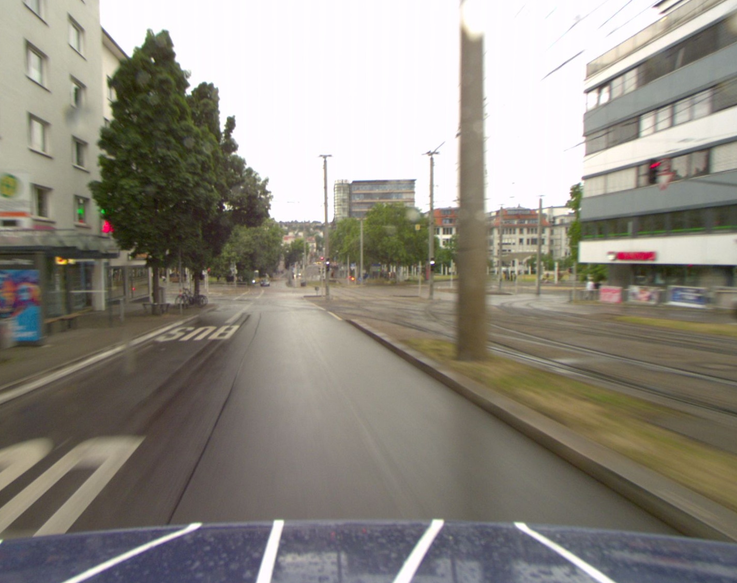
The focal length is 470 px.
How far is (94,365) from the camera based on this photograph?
28.3ft

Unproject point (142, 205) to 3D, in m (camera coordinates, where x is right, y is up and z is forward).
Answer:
(-9.29, 3.50, 17.67)

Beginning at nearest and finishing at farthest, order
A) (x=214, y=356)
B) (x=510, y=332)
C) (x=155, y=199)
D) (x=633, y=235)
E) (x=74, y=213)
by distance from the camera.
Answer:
1. (x=214, y=356)
2. (x=510, y=332)
3. (x=155, y=199)
4. (x=74, y=213)
5. (x=633, y=235)

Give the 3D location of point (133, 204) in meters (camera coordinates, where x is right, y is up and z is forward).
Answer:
(-9.09, 3.30, 16.51)

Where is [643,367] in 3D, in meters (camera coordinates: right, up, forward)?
(4.62, -1.32, 9.41)

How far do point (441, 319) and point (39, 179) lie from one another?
16.7 meters

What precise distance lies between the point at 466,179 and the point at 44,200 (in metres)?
17.6

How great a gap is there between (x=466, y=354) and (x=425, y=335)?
19.0 ft

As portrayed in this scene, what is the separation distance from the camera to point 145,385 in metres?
7.31

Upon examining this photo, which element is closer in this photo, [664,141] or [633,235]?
[664,141]

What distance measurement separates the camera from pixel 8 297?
8.97 metres

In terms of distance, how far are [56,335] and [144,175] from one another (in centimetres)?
728

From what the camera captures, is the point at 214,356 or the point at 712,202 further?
the point at 712,202

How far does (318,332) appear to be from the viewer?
14.6 m

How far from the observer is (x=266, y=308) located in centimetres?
2705

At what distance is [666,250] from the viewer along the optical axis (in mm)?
31128

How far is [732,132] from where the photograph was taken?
88.9 ft

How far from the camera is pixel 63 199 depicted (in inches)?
709

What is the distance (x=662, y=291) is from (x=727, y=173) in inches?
259

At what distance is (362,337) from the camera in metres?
13.2

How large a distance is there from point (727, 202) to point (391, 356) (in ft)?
82.0

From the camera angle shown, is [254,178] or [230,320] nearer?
[230,320]

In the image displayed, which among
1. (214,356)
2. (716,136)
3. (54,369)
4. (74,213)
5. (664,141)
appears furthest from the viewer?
(664,141)
